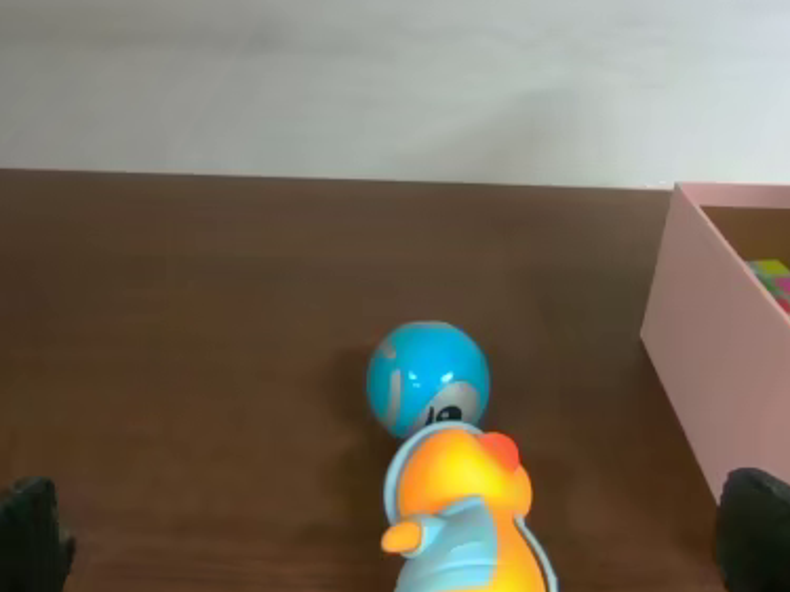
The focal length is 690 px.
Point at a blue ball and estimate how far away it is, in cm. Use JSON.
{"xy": [426, 367], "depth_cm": 31.4}
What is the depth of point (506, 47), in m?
0.572
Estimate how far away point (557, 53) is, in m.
0.572
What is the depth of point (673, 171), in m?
0.615
